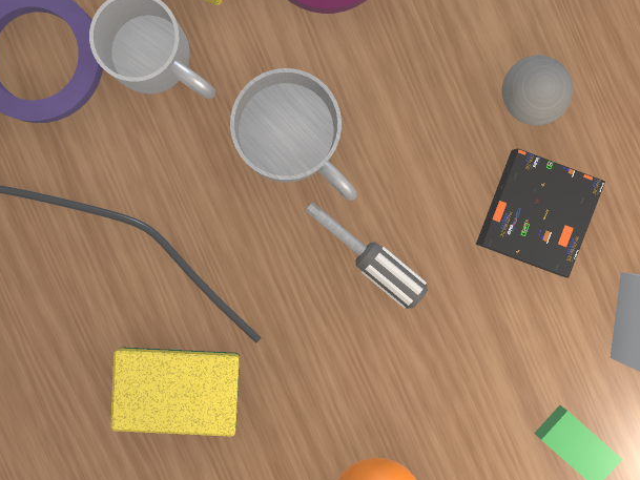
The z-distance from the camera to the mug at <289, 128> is 91.8 cm.
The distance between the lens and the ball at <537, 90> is 87.1 cm.
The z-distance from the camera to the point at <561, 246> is 90.3 cm.
